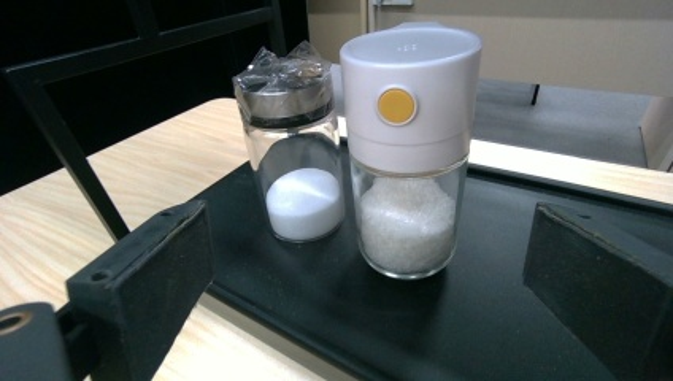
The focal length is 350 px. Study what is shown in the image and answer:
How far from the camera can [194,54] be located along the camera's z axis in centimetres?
101.6

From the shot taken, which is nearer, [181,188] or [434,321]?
[434,321]

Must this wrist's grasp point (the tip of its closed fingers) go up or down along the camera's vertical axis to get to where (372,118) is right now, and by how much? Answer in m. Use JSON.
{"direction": "up", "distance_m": 0.039}

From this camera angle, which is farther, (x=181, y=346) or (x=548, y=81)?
(x=548, y=81)

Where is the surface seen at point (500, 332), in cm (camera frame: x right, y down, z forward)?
(8.5, 7.2, 17.6)

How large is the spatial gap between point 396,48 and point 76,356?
14.2 centimetres

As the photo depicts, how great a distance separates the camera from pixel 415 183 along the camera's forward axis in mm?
157

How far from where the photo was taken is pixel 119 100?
0.879 meters

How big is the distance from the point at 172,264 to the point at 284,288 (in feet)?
0.498

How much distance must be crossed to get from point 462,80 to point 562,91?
2445mm

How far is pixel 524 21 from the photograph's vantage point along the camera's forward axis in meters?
1.247

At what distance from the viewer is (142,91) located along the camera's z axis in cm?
92.0

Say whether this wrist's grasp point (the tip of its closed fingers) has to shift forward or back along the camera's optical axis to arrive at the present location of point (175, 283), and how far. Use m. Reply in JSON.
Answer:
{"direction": "back", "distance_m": 0.046}

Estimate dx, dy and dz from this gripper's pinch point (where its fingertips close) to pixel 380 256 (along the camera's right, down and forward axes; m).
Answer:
(0.016, 0.028, 0.084)

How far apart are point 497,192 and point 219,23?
252 mm

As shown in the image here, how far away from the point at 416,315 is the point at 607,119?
2143mm

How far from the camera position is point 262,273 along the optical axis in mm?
221

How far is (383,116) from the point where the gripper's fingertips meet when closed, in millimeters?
48

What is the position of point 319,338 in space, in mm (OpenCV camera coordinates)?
(-8, 77, 180)

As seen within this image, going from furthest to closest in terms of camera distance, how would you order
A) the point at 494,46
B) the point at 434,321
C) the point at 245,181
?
the point at 494,46 > the point at 245,181 > the point at 434,321

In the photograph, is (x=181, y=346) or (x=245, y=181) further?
(x=245, y=181)

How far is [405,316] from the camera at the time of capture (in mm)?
188

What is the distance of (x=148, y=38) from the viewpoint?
221 millimetres

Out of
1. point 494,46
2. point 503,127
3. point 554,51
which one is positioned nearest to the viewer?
point 554,51

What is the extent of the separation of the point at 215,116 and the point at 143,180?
6.23 inches

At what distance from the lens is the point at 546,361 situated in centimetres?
16.2

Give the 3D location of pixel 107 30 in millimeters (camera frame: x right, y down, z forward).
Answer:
(-571, -403, 854)
